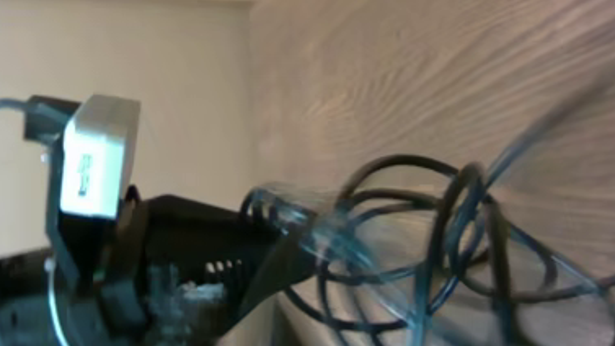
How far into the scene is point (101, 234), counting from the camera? Approx. 22.9 centimeters.
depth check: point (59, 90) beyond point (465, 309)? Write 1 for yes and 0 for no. 1
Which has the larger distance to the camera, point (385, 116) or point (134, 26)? Point (134, 26).
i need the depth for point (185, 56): Approx. 105.5 centimeters.
